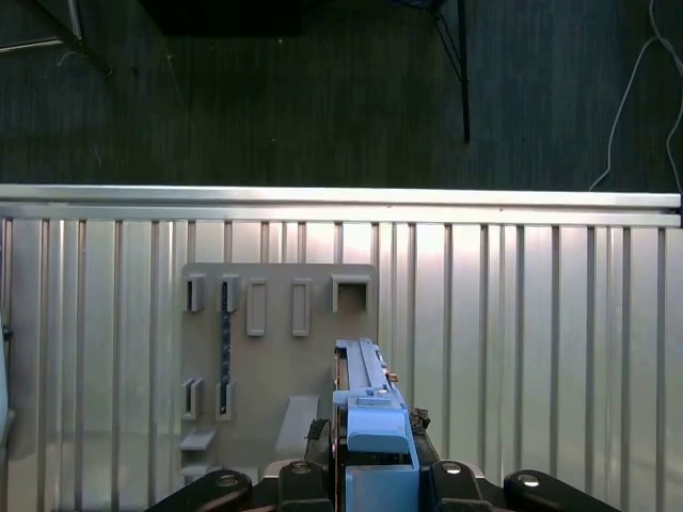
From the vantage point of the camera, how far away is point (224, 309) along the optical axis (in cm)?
42.6

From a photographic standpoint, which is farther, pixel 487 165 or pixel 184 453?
pixel 487 165

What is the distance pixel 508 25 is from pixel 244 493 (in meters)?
1.536

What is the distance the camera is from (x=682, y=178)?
129.2cm

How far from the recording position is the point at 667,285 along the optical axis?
46.1cm

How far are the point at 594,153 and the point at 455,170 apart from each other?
444 mm

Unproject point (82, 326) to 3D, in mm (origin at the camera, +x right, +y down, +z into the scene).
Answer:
(-279, 71, 450)

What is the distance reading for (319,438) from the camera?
0.450ft

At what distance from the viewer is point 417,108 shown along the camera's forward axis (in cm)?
128.4

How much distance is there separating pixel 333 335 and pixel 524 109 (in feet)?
3.812

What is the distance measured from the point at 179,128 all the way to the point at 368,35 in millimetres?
641

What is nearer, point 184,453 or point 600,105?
point 184,453

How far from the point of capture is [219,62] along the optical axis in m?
1.275

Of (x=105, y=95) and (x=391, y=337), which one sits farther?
(x=105, y=95)

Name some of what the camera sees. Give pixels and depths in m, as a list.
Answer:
- grey holder plate (279,353): 0.444 m
- disk (368,410): 0.131 m

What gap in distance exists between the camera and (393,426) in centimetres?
12.4

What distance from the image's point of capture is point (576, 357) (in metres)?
0.459

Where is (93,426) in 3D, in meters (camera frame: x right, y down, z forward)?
(-0.268, 0.178, 0.450)
